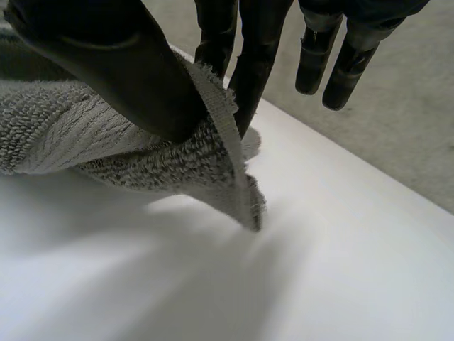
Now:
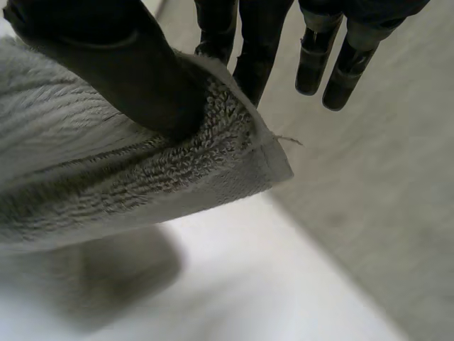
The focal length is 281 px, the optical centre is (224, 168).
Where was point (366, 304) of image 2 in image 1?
[384, 174]
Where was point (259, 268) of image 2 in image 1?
[294, 155]
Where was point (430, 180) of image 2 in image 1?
[427, 52]
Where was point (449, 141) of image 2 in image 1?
[441, 11]
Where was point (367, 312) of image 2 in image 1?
[386, 179]
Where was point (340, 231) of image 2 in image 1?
[352, 119]
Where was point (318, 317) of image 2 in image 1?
[350, 183]
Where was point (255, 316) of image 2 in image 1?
[303, 184]
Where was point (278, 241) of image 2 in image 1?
[301, 137]
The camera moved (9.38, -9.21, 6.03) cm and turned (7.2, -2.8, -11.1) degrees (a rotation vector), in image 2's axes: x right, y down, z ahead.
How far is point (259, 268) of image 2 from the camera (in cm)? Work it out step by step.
Same point in image 1: (294, 155)
Lens distortion: small
With the camera's turn undone = (294, 155) rotated by (-7.2, 2.8, 11.1) degrees = (307, 206)
Parallax in y = 206 - 268 = -62 px
Pixels from centre = 206 - 168 = 38 px
Depth = (focal length * move down - pixels from centre * move ahead) / parallax = (281 * (-9.21) - 38 * 6.03) / (-62) = (-2588.01 - 229.14) / (-62) = -2817.15 / (-62) = 45.4 cm
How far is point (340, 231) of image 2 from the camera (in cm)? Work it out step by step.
Same point in image 1: (352, 119)
Lens distortion: small
With the camera's turn undone = (352, 119) rotated by (-7.2, 2.8, 11.1) degrees = (372, 181)
Parallax in y = 181 - 231 = -50 px
Pixels from centre = 181 - 168 = 13 px
Depth = (focal length * move down - pixels from centre * move ahead) / parallax = (281 * (-9.21) - 13 * 6.03) / (-50) = (-2588.01 - 78.39) / (-50) = -2666.4 / (-50) = 53.3 cm
